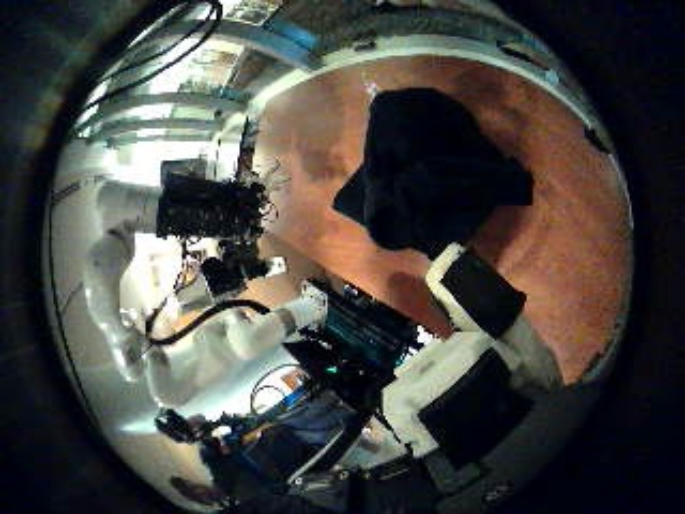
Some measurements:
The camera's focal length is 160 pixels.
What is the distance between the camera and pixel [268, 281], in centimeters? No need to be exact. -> 232 centimeters
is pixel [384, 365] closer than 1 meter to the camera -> Yes
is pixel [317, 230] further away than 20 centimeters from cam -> Yes
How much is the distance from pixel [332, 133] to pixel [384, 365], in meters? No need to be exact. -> 0.70 meters
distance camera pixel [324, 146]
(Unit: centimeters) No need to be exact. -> 39 centimeters
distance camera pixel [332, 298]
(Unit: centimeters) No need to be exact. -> 54 centimeters
